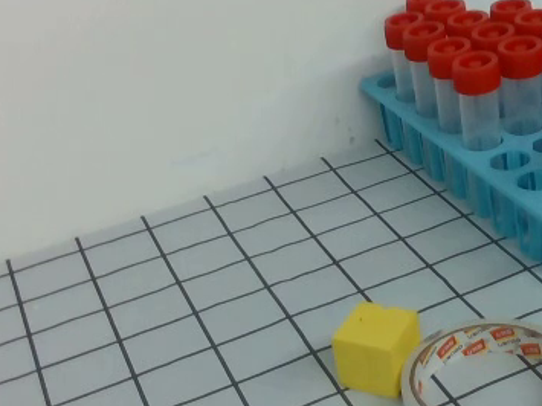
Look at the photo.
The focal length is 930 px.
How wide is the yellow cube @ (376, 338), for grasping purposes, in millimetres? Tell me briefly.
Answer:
It measures about 40 millimetres.
